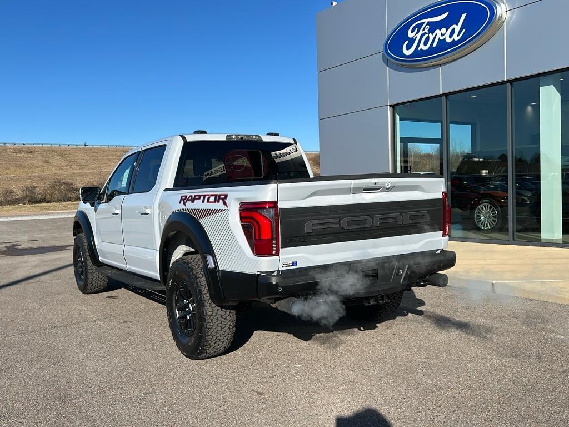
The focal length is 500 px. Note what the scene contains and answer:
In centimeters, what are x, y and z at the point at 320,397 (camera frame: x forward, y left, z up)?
(355, -25, -131)

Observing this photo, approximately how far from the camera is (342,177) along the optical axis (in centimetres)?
389

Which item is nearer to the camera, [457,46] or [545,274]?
[545,274]

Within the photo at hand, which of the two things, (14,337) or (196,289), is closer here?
(196,289)

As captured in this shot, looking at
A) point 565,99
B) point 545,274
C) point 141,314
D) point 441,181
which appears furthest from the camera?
point 565,99

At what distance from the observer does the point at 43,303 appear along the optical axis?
22.1 ft

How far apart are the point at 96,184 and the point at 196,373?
1788 inches

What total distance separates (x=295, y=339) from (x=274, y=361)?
1.99 ft

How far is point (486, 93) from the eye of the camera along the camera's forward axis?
10.5m

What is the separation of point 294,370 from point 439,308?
8.14 ft

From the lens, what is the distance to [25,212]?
2848cm

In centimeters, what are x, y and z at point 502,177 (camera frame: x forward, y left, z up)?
(1028, -447, 75)

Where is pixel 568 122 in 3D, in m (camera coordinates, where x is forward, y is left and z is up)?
(9.34, -5.31, 1.70)

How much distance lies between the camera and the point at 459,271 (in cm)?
746

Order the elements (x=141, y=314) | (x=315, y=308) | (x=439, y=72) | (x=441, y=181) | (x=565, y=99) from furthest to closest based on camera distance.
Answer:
(x=439, y=72), (x=565, y=99), (x=141, y=314), (x=441, y=181), (x=315, y=308)

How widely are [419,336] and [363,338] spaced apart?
542 millimetres

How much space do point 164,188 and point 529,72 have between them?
785 centimetres

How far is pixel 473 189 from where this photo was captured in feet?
35.8

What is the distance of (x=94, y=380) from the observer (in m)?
3.97

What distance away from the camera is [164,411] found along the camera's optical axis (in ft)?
11.2

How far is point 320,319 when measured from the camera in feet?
16.7

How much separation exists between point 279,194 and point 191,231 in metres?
0.96

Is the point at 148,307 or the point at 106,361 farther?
the point at 148,307
